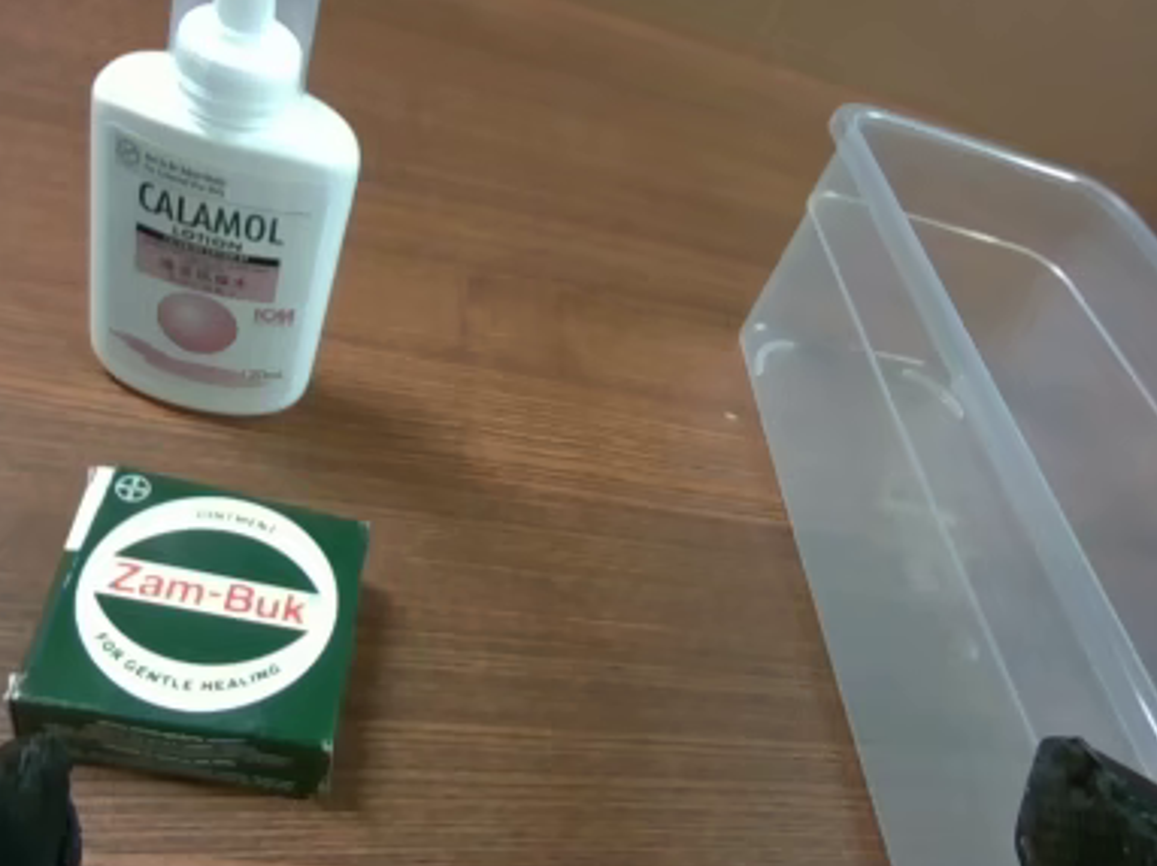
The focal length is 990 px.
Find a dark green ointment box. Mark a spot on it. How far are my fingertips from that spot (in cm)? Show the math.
Where the fingertips would meet: pixel (544, 786), depth ≈ 9.5 cm
Dark green ointment box: pixel (183, 676), depth ≈ 20.5 cm
Ahead = object depth - fingertip depth = 20.5 - 9.5 = 11.0 cm
Right of the fingertips ≈ -7.6 cm
Down from the fingertips ≈ 1.6 cm
Total distance = √(ahead² + right² + down²) = √(11.0² + (-7.6)² + 1.6²) = 13.5 cm
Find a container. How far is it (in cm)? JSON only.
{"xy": [1073, 392], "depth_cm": 37.5}
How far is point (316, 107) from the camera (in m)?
0.234
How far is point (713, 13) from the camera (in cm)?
60.4
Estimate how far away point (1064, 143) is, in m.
0.688
